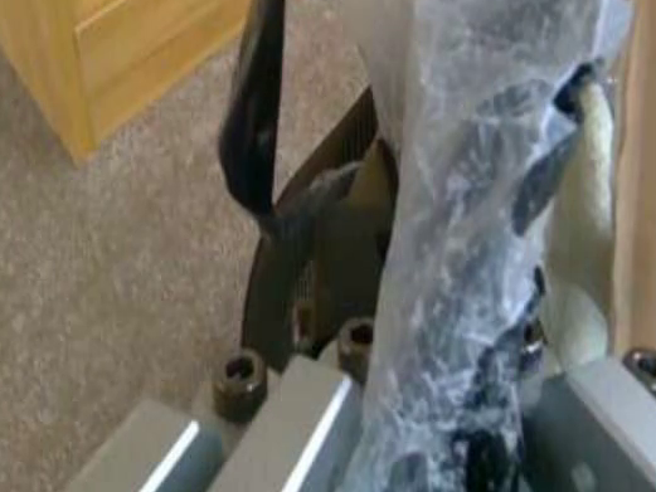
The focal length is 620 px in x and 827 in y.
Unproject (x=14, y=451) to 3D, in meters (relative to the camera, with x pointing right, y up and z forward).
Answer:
(-0.165, -0.081, 0.329)

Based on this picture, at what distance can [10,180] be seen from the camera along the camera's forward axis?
37.9 centimetres

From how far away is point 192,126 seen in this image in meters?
0.420

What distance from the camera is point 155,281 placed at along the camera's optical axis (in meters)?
0.377

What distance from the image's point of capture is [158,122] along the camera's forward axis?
1.358ft

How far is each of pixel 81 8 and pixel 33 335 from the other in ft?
0.460

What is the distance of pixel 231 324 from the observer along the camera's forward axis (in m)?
0.378

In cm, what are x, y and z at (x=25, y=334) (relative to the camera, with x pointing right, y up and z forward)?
(-17.0, -3.7, 35.0)

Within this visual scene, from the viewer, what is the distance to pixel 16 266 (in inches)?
14.27

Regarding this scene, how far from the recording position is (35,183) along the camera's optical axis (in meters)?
0.382

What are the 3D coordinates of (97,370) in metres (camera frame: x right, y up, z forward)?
(-0.130, -0.052, 0.352)

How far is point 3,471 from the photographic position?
325mm

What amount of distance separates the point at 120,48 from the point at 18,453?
0.176 metres

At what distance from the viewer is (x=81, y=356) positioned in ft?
1.155
